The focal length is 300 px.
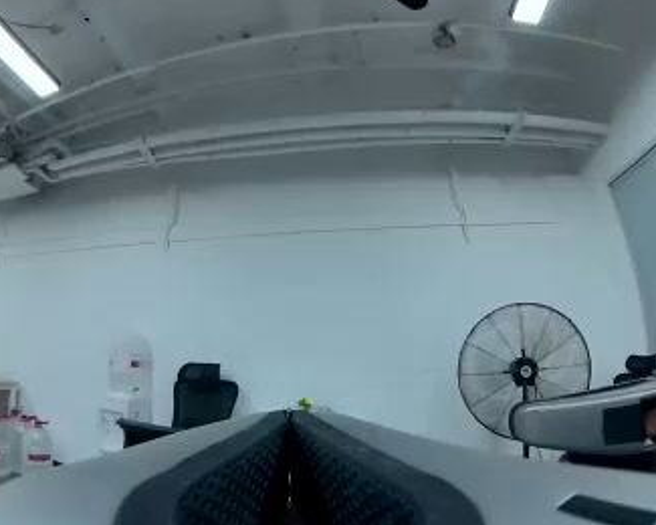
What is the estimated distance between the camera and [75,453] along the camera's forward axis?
193.4 cm

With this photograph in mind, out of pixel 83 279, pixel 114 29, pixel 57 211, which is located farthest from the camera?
pixel 57 211

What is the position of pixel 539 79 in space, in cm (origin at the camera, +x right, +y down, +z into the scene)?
(218.3, -181.3, 255.3)

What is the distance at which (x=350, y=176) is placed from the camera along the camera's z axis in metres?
2.854

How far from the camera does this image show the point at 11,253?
8.651 feet

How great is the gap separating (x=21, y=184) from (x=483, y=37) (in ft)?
17.406

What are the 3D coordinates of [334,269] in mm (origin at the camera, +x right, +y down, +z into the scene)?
(52, 58, 2520)

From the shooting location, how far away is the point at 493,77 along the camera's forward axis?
8.644 feet

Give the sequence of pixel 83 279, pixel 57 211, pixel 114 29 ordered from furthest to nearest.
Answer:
pixel 57 211 → pixel 83 279 → pixel 114 29

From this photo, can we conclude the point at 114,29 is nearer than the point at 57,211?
Yes

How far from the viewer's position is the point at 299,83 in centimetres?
282.1

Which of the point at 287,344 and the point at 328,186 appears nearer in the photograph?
the point at 287,344

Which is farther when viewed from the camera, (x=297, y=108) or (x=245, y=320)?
(x=297, y=108)

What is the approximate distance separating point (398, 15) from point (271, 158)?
1.888 meters

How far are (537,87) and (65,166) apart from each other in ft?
15.801

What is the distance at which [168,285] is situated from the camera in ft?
8.142

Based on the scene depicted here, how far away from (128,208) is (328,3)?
2846 mm

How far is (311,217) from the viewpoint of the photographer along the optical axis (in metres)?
2.702

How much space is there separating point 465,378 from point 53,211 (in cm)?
459.3

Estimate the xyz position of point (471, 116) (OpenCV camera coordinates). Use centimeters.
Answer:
(116.9, -116.1, 224.5)

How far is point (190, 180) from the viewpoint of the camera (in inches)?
113.52

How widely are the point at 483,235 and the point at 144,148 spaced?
10.062 ft

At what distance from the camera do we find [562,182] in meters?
2.818
